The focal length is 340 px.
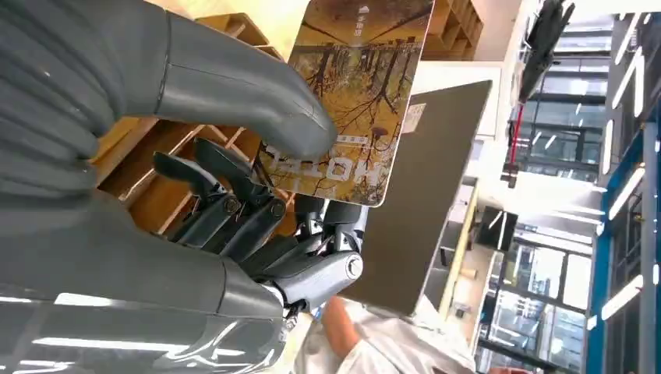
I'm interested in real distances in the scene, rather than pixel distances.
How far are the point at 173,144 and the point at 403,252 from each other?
0.252m

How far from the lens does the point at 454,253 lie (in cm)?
271.9

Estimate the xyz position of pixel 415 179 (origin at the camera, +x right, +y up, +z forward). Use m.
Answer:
(0.108, 0.013, 0.434)

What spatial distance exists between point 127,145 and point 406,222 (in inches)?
11.42

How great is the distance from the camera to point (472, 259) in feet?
9.813

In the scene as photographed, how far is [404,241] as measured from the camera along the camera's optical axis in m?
0.379

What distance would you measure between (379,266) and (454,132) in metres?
0.209

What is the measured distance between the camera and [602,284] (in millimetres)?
4669

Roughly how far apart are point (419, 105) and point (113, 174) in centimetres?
43.3

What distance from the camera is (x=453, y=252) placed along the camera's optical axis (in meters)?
2.848

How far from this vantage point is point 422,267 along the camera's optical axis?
1.131 ft

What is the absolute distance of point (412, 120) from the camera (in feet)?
1.704

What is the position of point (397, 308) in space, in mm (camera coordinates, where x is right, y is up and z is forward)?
(66, -117, 331)

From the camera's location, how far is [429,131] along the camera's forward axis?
47.8cm

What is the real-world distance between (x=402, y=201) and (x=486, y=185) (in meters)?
2.914

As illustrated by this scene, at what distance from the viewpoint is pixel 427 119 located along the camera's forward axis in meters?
0.499

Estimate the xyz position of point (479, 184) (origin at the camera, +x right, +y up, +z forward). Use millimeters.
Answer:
(1321, 46, 2991)

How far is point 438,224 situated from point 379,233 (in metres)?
0.073
